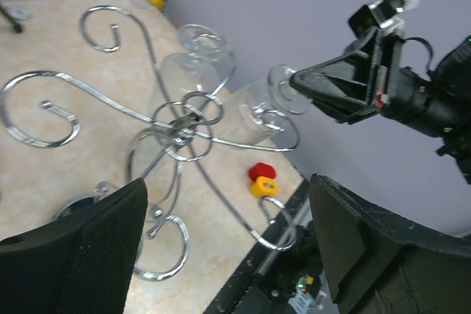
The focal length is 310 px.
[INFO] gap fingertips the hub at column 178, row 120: 12.5 centimeters.
